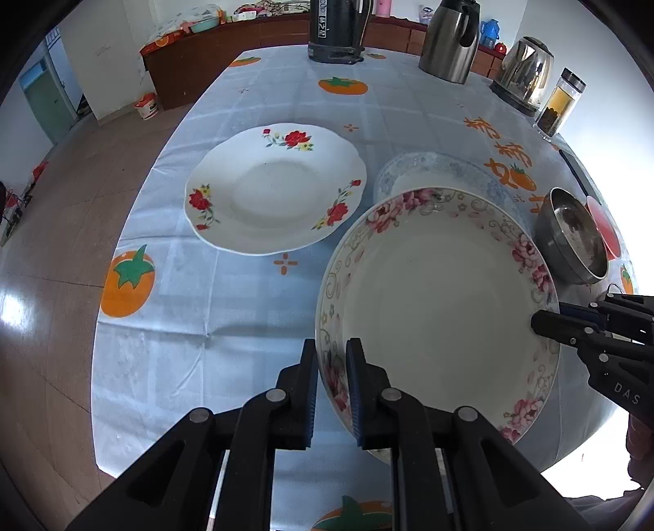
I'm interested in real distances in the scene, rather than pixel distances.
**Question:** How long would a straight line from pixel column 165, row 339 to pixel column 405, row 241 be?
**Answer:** 21.0cm

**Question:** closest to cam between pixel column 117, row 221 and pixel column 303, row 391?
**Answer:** Pixel column 303, row 391

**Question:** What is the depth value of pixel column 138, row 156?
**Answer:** 150.8cm

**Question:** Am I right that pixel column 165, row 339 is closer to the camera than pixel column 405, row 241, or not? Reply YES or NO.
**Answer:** NO

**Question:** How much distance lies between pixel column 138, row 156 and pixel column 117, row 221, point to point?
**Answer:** 74.9cm

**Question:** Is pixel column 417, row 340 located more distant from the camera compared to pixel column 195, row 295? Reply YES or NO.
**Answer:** NO

